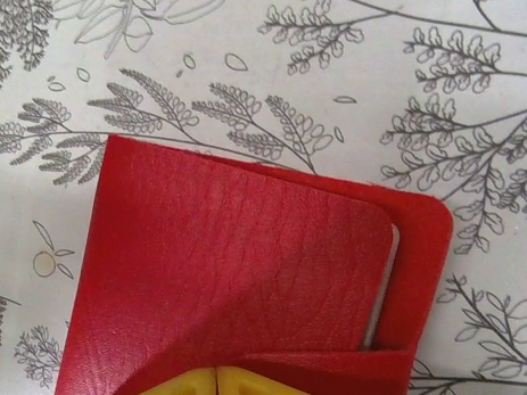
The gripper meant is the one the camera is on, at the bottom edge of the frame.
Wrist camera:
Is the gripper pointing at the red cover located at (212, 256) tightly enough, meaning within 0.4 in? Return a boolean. False
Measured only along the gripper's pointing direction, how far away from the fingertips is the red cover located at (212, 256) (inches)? Something like 0.7 in.
